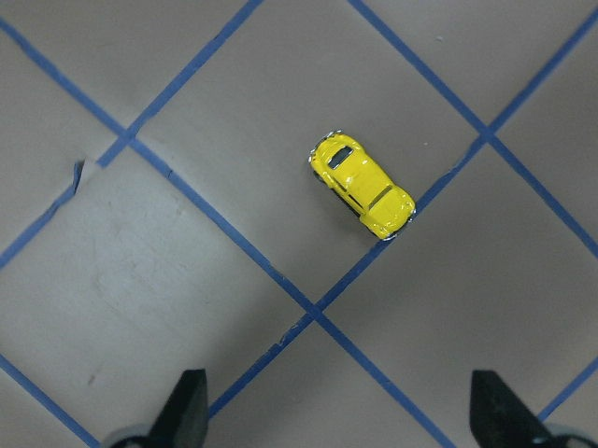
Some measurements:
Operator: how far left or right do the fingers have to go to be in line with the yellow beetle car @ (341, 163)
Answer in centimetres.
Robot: Right 1.9 centimetres
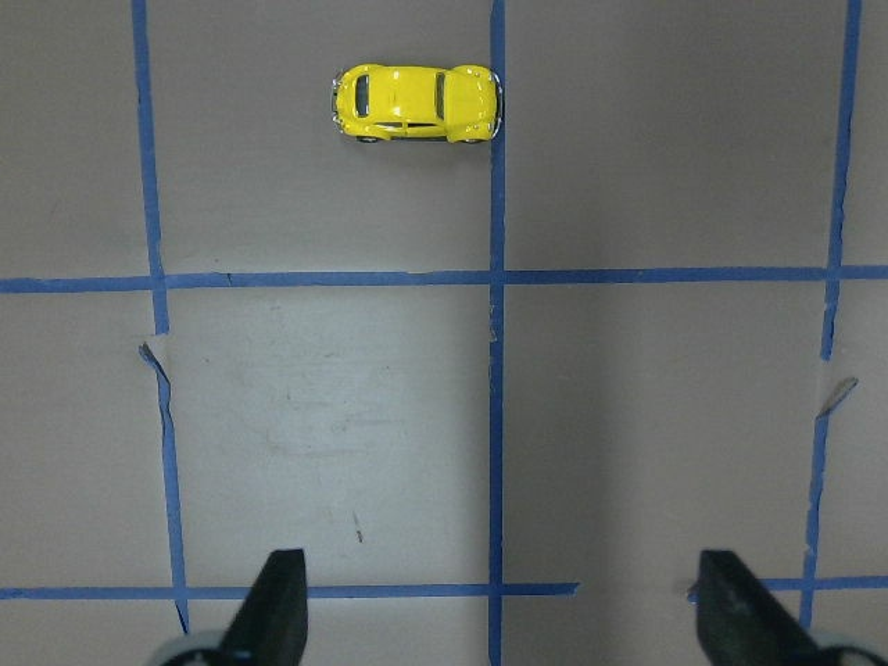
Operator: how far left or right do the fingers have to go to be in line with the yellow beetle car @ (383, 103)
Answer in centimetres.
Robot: Left 5.5 centimetres
